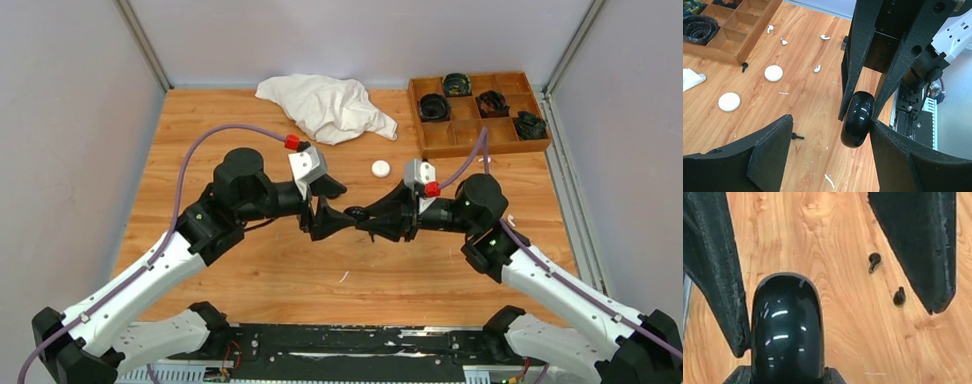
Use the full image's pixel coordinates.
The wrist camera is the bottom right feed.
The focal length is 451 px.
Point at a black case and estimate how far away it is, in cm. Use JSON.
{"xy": [785, 341], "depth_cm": 12.0}
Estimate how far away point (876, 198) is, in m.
0.182
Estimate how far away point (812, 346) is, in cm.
12.3
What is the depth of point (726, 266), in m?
0.127
